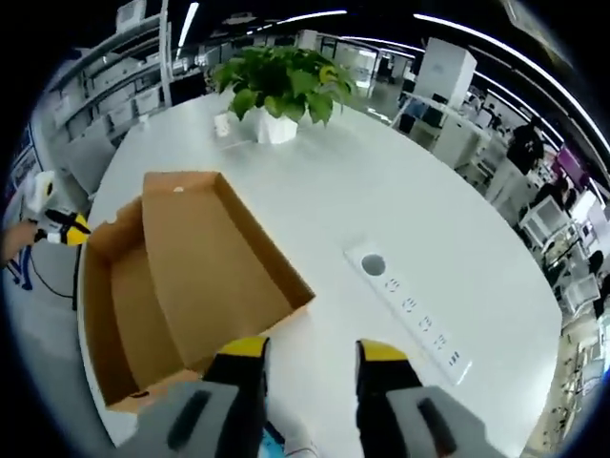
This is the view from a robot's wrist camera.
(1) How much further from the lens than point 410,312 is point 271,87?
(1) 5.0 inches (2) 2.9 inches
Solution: 2
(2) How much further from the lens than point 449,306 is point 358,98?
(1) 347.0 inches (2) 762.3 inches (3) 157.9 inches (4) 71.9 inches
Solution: 3
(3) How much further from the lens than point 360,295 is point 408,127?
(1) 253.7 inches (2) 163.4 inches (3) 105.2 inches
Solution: 3
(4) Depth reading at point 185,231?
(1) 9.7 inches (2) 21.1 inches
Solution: 1
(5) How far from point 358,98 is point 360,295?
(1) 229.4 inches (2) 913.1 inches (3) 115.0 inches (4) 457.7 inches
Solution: 1
